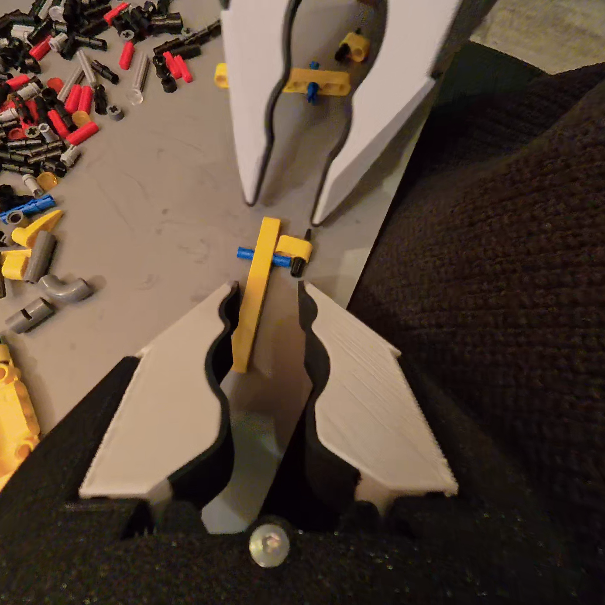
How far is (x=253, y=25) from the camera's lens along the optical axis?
0.120 m

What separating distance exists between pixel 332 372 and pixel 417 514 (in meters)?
0.037

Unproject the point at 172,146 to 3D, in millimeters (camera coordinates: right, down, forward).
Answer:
(-67, -78, 177)

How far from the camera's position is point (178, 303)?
150 millimetres

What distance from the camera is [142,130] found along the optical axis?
0.587 feet

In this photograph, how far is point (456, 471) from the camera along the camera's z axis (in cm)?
6.8

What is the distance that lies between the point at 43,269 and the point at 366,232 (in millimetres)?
146

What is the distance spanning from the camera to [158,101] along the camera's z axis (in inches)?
7.32

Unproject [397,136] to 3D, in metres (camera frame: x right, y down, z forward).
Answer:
(0.048, -0.085, 0.193)

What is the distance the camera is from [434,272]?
0.134m

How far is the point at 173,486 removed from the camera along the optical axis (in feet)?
0.199

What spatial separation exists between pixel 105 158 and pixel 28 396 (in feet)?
0.384

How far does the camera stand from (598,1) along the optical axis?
140.1 cm

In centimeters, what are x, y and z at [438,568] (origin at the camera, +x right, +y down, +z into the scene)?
(1.9, 3.8, 4.9)

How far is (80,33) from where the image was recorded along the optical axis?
0.190m
